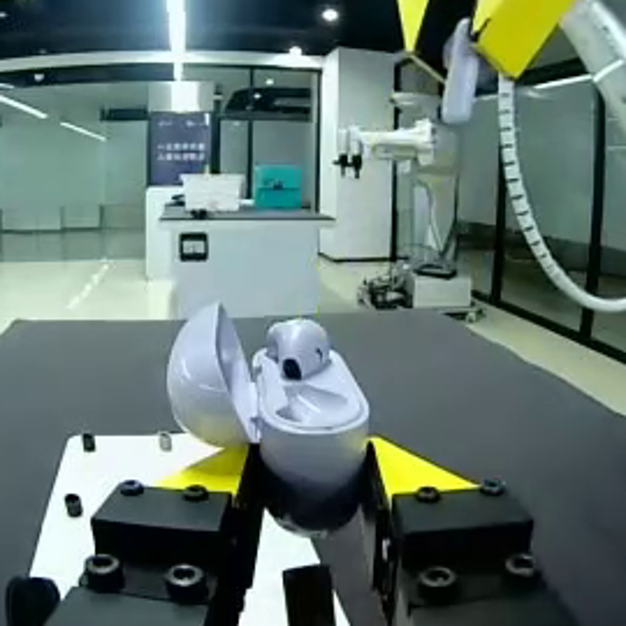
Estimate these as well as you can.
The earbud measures 1.5 centimetres across.
